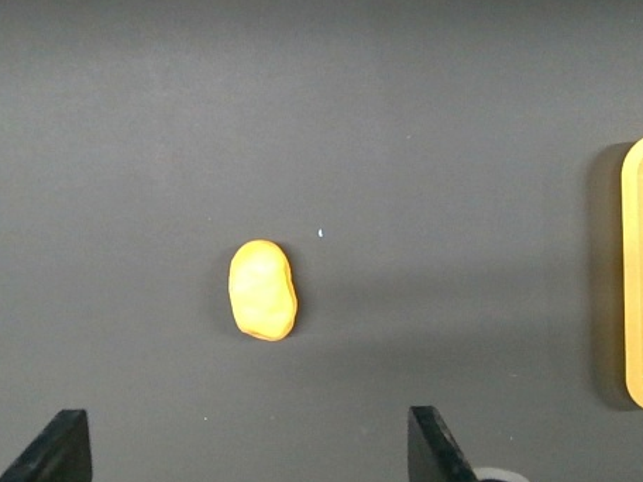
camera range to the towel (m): not found
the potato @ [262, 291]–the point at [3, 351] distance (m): 0.276
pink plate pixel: can't see any pink plate
